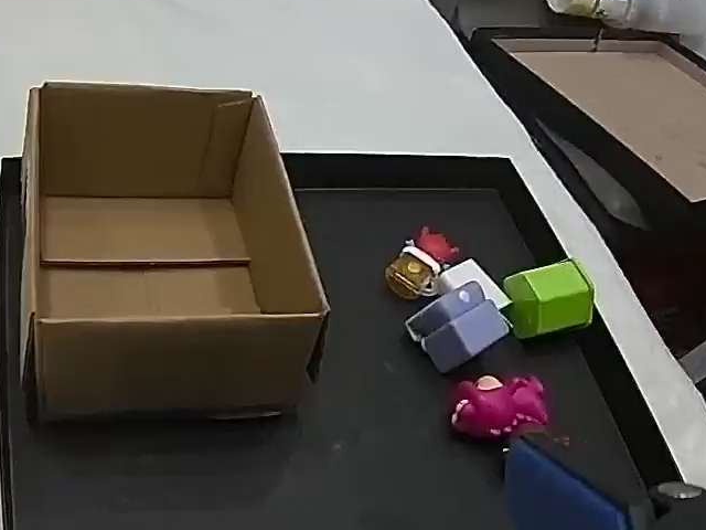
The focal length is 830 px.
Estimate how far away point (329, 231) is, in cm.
57.8
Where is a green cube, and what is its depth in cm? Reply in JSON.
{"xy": [555, 296], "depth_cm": 50.9}
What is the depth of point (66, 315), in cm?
47.6
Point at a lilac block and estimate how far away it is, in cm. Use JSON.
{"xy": [481, 326], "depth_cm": 48.8}
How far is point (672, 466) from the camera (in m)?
0.445
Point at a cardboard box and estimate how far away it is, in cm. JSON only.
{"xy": [174, 290], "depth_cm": 50.4}
